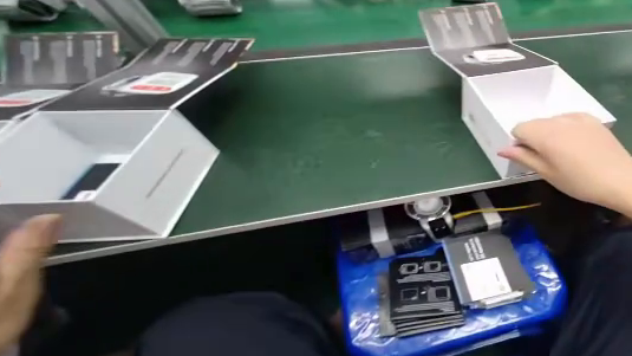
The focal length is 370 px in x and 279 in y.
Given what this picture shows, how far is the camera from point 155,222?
0.417 m

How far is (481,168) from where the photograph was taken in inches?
14.65

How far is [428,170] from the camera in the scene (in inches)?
15.38

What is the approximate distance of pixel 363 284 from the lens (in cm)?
53.7

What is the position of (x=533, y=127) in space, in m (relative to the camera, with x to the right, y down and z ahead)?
(0.179, -0.056, 0.280)

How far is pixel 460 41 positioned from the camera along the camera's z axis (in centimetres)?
45.6

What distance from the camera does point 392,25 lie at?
3.313 feet

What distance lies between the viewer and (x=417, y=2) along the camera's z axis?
116.3cm

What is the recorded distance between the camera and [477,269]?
0.434 m

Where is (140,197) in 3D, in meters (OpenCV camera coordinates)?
(-0.130, 0.019, 0.398)

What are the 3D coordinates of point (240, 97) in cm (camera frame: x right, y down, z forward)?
(-9.1, -14.2, 57.1)

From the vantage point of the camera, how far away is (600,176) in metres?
0.231
